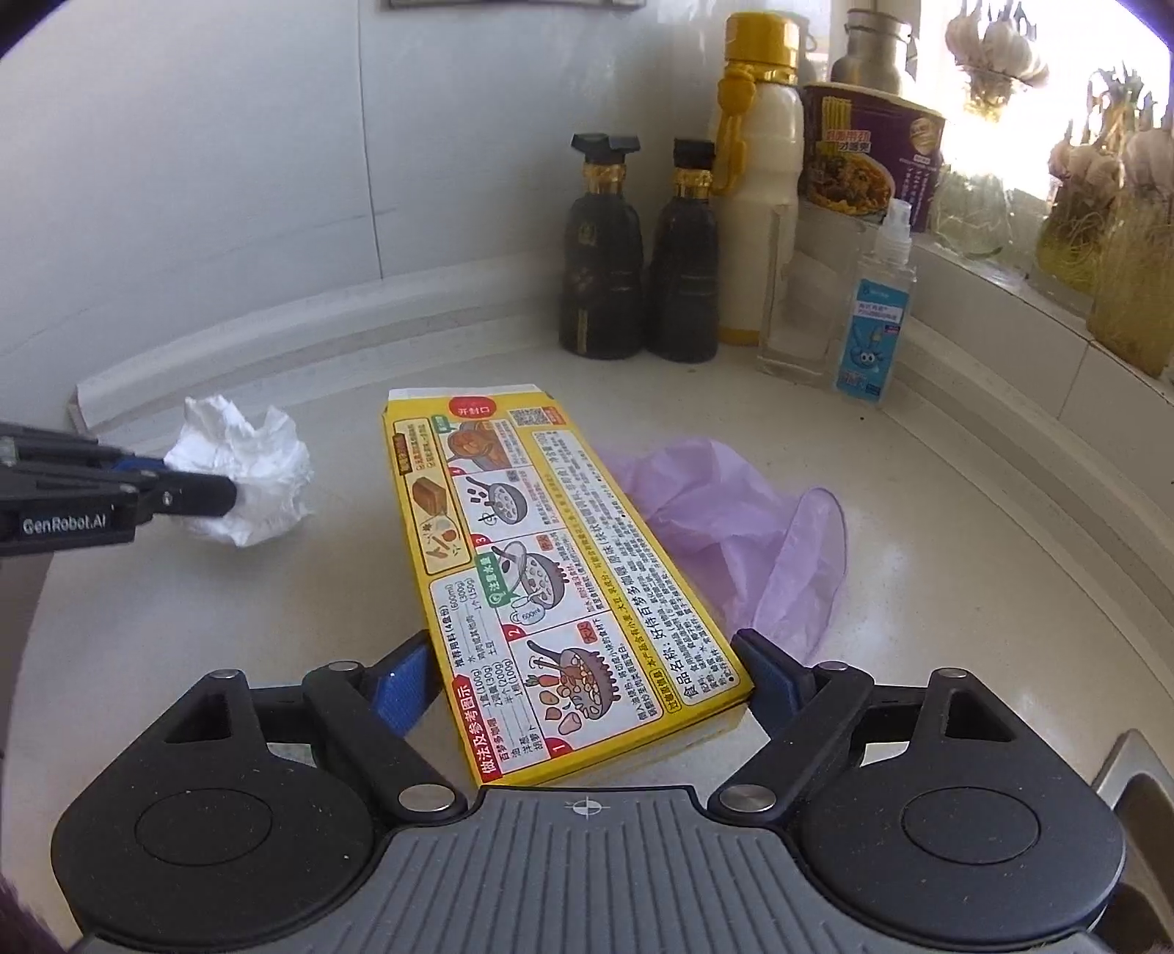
Judging by the image, how wide do you think the yellow box is? Use m. Leave out the unit.

0.06

Taking depth into account, what's the distance between the spray bottle at (882, 289) and the yellow box at (577, 647)? Use m. Leave out the unit.

0.29

depth from camera for the yellow box
Use m. Leave out the unit.

0.11

